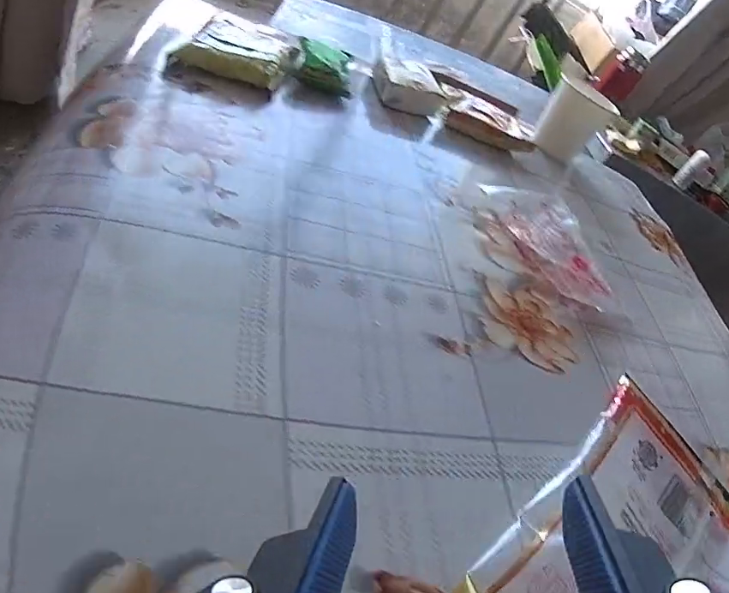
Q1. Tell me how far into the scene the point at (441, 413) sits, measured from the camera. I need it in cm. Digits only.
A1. 23.2

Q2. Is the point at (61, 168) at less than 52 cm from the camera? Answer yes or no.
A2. Yes

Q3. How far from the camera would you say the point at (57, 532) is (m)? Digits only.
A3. 0.136

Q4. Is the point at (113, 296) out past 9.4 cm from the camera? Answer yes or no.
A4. Yes

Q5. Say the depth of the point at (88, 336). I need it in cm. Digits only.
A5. 19.1

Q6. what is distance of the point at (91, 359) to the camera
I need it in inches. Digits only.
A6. 7.3

